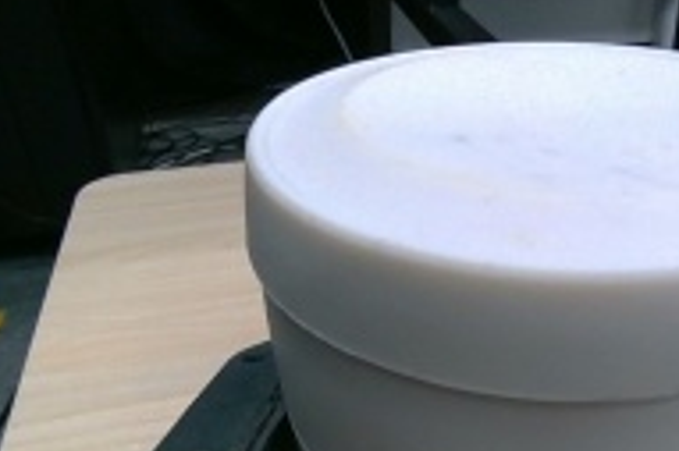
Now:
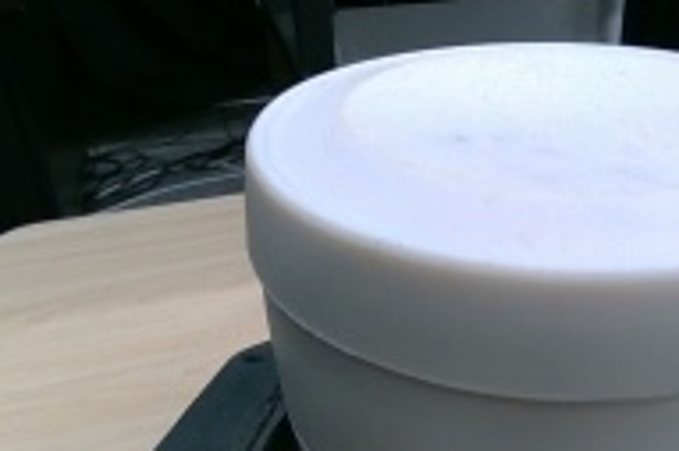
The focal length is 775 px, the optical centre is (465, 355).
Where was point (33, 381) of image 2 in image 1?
[125, 314]
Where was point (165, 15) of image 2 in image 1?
out of view
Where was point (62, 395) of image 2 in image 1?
[152, 328]
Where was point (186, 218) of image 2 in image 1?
hidden
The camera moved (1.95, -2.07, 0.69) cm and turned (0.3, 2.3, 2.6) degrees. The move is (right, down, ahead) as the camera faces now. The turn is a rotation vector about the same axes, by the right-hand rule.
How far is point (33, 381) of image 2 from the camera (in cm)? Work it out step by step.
Same point in image 1: (125, 314)
Lens distortion: small
Corrected for the turn = (125, 314) rotated by (-0.3, -2.3, -2.6) degrees = (86, 334)
Shift in x = 86 - 33 = 53 px
Pixels from centre = 86 - 465 = -379 px
Depth = (focal length * move right - pixels from centre * move ahead) / shift = (775 * 1.95 - (-379) * 0.69) / 53 = (1511.25 - (-261.51)) / 53 = 1772.76 / 53 = 33.4 cm
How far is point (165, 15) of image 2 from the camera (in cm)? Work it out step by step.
Same point in image 1: out of view, so can't triangulate
Depth ≈ 190.7 cm
